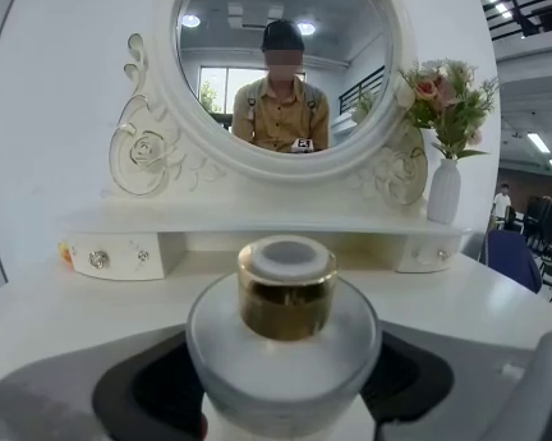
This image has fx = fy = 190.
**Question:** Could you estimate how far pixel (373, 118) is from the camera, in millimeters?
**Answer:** 329 mm

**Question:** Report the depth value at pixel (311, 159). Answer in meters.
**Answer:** 0.333 m

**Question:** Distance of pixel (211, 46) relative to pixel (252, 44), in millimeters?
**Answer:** 819 mm

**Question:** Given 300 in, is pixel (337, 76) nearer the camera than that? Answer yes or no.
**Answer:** Yes

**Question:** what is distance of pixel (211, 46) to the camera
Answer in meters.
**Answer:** 2.947 m

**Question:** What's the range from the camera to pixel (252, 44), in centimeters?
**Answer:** 295.9 cm

